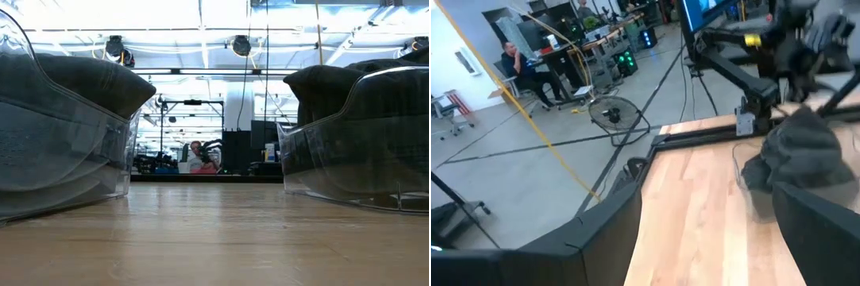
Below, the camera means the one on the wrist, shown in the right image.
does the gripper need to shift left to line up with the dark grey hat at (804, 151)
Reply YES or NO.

NO

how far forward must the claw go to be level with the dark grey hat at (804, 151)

roughly 0.325 meters

